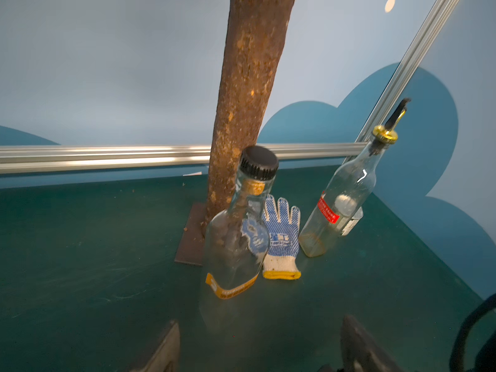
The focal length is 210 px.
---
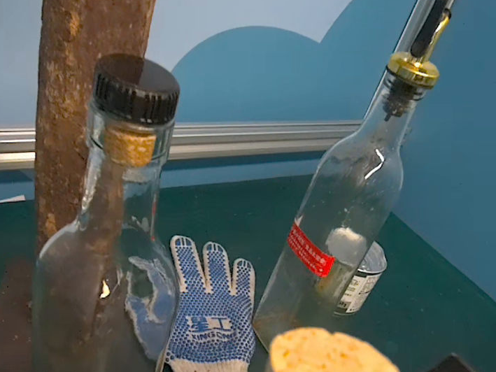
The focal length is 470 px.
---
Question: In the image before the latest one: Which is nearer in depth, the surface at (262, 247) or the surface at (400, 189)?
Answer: The surface at (262, 247)

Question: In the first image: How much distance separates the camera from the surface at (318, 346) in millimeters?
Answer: About 303 mm

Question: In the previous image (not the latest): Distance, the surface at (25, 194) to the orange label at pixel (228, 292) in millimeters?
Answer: About 425 mm

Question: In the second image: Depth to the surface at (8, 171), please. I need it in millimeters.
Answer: About 470 mm

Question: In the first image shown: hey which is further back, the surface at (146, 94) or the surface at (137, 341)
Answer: The surface at (146, 94)

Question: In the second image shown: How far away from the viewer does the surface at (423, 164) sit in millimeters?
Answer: About 767 mm

